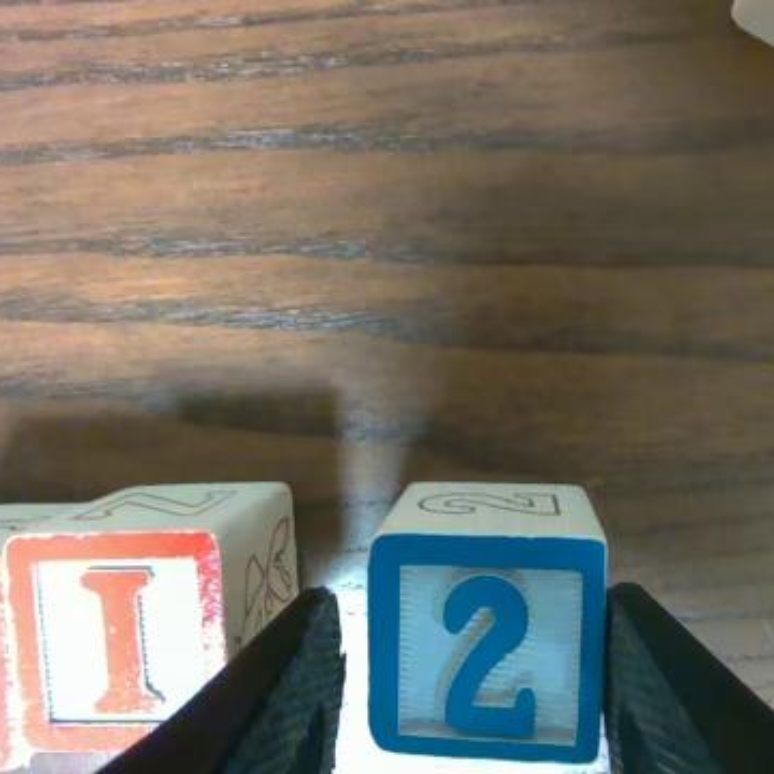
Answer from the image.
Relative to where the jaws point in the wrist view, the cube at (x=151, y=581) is 0.4 inches up.
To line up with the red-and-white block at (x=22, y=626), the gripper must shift left.
